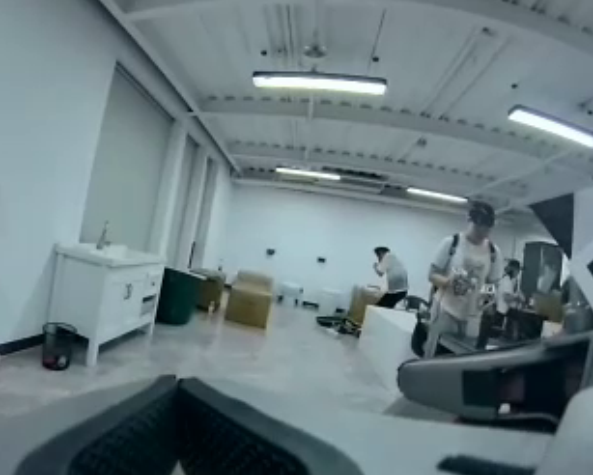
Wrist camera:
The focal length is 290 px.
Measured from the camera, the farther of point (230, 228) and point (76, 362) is point (230, 228).
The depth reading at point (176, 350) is 7.8 ft.
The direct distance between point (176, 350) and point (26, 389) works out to 4.7 ft.
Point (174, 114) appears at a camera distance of 11.3 ft.
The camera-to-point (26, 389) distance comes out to 3.4 ft.
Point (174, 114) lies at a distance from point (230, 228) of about 9.1 ft.
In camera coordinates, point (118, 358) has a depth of 6.1 ft.
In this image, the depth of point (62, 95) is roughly 4.8 ft.
